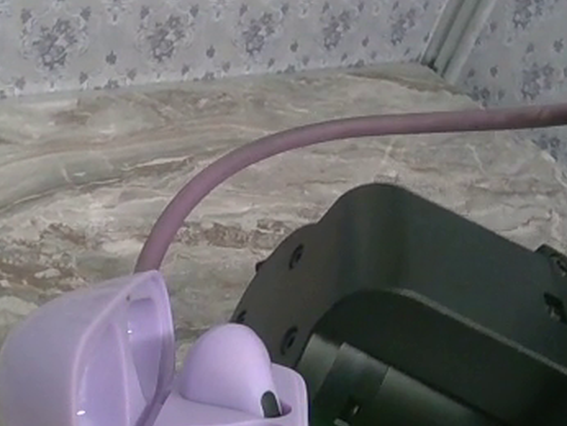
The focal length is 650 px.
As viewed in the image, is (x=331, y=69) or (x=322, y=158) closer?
(x=322, y=158)

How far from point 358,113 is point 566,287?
0.576m

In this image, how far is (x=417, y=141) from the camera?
0.702m

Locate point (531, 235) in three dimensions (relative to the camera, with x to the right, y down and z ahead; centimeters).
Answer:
(22.6, 2.2, 62.3)

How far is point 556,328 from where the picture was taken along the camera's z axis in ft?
0.453

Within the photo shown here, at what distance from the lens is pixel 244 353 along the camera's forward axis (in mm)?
88

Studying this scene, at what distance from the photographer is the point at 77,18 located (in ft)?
1.912

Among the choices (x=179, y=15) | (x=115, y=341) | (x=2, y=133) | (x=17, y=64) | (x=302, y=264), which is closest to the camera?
(x=115, y=341)

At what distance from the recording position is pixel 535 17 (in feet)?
2.766

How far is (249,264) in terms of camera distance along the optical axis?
18.70 inches

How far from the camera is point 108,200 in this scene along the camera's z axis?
1.592ft

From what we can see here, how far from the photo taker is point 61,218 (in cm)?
45.5

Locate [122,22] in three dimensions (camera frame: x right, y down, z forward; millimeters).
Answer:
(-154, -181, 612)

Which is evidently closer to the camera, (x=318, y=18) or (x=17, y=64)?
(x=17, y=64)

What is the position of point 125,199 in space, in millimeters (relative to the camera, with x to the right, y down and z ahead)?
(-123, -11, 492)

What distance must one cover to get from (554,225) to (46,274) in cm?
47.8

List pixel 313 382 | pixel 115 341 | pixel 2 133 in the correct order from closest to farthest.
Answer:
pixel 115 341, pixel 313 382, pixel 2 133

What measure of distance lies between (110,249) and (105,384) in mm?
384

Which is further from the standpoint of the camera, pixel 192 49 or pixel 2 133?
pixel 192 49

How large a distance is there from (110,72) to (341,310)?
0.569 metres

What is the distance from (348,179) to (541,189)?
0.739 feet

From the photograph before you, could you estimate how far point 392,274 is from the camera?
0.121 m

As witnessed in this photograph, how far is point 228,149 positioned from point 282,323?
457 millimetres
